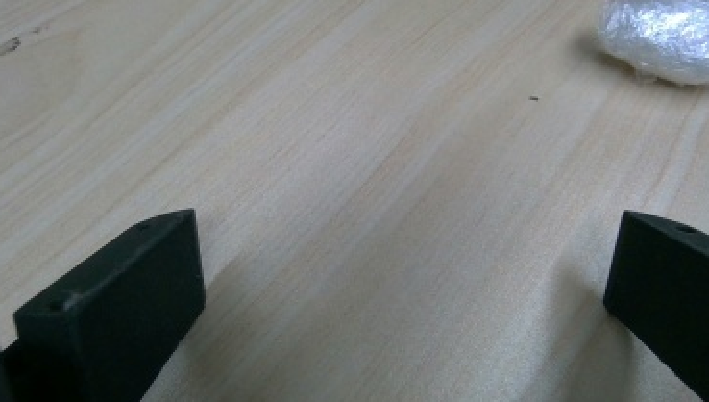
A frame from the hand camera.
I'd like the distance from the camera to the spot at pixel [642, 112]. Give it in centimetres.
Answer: 11.9 cm
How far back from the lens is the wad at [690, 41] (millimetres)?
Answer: 112 mm
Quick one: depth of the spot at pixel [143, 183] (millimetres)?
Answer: 114 mm
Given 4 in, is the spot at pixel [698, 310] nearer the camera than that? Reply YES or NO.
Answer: YES
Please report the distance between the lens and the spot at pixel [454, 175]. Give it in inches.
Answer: 4.4 in
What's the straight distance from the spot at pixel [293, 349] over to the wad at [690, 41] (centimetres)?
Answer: 13.4 cm
